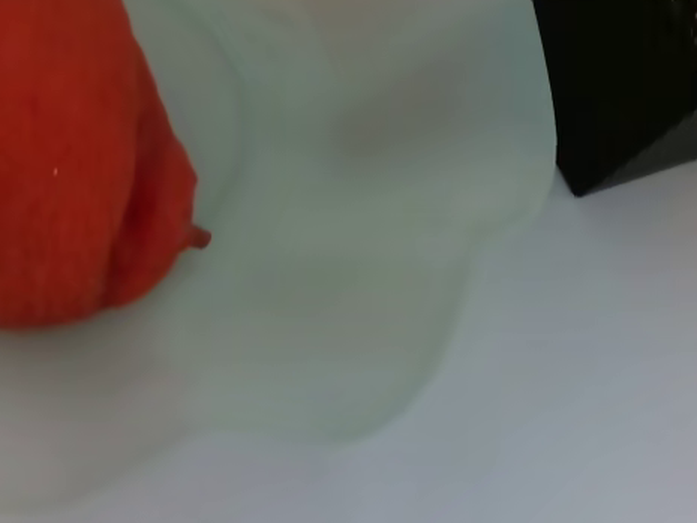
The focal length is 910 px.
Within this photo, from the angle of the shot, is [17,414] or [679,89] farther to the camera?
[679,89]

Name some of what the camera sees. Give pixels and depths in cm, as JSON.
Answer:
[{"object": "black pen holder", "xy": [652, 41], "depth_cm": 24.4}, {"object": "pale green fruit plate", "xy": [412, 191], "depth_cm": 22.6}]

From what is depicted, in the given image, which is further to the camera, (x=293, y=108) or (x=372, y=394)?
(x=293, y=108)

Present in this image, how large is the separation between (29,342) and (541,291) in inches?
5.74

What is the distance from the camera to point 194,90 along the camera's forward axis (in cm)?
25.2

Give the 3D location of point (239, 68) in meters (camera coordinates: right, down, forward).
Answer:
(-0.031, -0.055, 0.259)

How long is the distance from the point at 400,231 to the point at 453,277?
2.4 cm

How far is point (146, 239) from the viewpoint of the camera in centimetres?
19.8

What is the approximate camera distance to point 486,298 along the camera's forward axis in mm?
262

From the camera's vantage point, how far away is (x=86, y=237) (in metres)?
0.175

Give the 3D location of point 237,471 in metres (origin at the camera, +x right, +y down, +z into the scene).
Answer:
(-0.027, 0.051, 0.219)

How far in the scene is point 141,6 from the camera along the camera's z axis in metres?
0.256

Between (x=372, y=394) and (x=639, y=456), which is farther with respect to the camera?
(x=639, y=456)

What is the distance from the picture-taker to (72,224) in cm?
17.2

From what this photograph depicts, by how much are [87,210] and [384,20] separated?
0.113 metres

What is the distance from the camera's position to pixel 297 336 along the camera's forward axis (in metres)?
0.208

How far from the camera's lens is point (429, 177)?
0.741 feet
